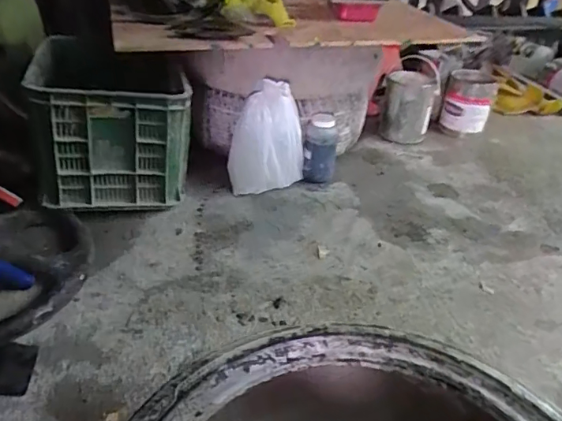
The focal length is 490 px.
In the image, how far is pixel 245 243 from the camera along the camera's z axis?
3.951 feet

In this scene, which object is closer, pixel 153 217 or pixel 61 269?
pixel 61 269

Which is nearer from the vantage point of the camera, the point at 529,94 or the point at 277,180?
the point at 277,180

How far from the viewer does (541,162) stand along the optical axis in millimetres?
1652

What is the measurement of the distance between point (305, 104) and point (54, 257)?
0.83 meters

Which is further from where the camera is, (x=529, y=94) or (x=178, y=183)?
(x=529, y=94)

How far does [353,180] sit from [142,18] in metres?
0.89

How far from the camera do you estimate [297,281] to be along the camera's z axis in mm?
1100

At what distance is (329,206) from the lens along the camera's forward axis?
1.36 meters

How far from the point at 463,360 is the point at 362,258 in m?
0.55

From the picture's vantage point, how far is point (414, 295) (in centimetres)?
107.1

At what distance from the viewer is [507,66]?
93.33 inches

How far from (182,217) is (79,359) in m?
0.51

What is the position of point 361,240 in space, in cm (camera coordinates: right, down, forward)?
(20.1, 7.4, 122.3)

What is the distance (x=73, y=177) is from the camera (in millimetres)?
1230

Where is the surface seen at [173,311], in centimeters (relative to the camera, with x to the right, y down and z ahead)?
(-22.3, 20.8, 100.5)

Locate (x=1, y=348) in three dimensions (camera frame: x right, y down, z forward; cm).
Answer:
(-51.0, 25.2, 88.6)

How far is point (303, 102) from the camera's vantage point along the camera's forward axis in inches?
58.46

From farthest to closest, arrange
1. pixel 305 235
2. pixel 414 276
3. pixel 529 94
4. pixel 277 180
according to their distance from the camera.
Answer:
pixel 529 94 > pixel 277 180 > pixel 305 235 > pixel 414 276

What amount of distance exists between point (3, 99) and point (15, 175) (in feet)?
1.38

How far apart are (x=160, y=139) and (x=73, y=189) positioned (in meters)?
0.26

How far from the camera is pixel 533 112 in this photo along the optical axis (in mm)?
2046

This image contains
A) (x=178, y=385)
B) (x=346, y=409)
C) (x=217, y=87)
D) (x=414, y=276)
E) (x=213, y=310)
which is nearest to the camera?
(x=178, y=385)
